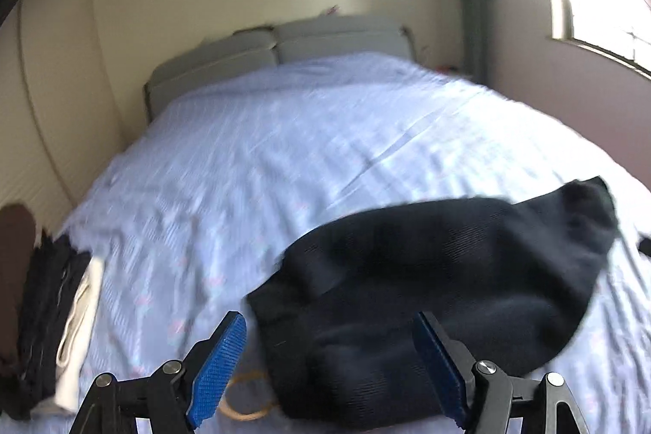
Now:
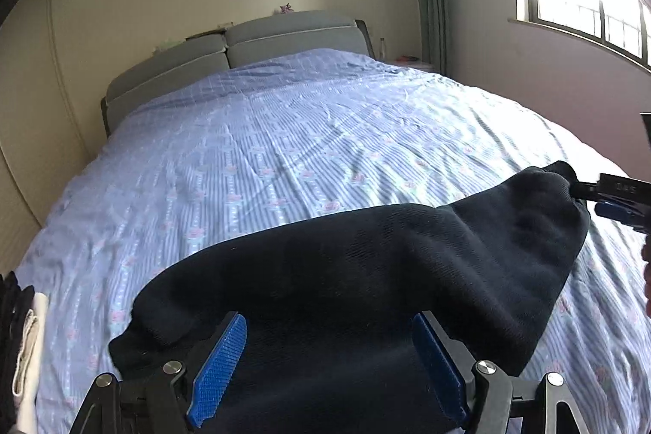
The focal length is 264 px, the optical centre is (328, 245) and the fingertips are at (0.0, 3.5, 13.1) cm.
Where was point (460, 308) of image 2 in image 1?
[544, 284]
